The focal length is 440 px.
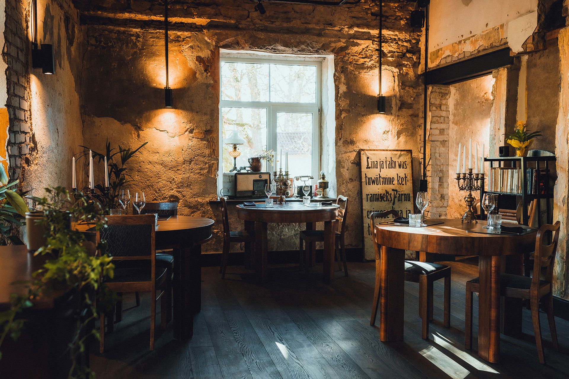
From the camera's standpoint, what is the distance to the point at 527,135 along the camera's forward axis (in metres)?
4.24

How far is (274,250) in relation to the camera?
18.5ft

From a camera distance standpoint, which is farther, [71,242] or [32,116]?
[32,116]

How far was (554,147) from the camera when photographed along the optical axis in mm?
4172

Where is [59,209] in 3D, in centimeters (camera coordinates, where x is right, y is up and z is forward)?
(-75, -7, 146)

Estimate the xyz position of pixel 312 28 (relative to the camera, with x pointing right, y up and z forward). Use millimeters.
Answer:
(353, 2046, 5562)

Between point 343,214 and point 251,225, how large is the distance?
43.8 inches

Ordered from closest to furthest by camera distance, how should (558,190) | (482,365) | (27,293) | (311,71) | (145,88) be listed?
1. (27,293)
2. (482,365)
3. (558,190)
4. (145,88)
5. (311,71)

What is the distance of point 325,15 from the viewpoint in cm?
558

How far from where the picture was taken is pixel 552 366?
2.63m

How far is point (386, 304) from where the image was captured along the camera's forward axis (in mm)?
2986

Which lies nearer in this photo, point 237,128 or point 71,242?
point 71,242

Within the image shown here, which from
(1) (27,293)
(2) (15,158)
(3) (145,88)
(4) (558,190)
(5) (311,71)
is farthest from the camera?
(5) (311,71)

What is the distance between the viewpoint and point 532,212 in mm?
4188

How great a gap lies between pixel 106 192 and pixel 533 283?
12.9 ft

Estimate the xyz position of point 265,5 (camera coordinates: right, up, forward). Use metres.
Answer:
(-0.23, 2.28, 5.41)

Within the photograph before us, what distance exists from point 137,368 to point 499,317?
2.23m

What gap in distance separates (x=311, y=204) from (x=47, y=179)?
2.65 meters

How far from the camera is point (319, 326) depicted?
10.9 feet

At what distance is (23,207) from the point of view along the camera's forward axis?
8.55 ft

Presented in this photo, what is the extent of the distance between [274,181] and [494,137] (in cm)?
256

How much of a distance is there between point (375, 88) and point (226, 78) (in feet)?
6.55

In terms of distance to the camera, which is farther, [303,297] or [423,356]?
[303,297]
